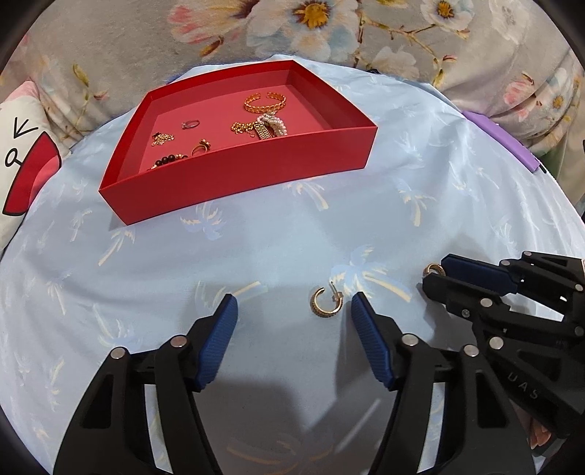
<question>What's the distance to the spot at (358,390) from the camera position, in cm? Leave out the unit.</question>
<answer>9.2</answer>
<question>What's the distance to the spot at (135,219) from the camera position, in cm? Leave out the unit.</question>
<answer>16.4</answer>
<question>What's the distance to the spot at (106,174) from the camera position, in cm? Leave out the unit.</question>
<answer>13.8</answer>
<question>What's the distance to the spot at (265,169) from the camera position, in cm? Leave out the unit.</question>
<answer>17.3</answer>
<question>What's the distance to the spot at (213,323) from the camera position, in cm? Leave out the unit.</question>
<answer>8.8</answer>
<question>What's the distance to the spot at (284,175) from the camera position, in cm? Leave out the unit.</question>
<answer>18.6</answer>
